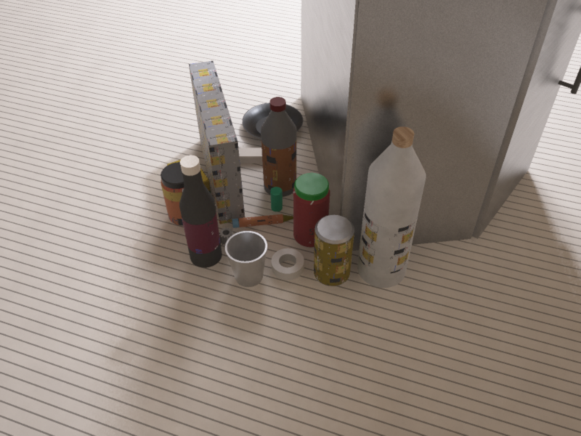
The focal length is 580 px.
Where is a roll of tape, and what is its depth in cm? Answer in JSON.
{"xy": [287, 271], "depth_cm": 104.2}
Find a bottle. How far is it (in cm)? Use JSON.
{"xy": [279, 149], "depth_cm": 111.0}
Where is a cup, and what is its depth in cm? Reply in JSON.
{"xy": [247, 251], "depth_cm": 105.2}
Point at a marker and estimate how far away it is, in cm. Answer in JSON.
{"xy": [261, 220], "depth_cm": 113.4}
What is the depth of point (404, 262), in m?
1.006
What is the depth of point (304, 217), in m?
1.044
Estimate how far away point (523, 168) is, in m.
1.187
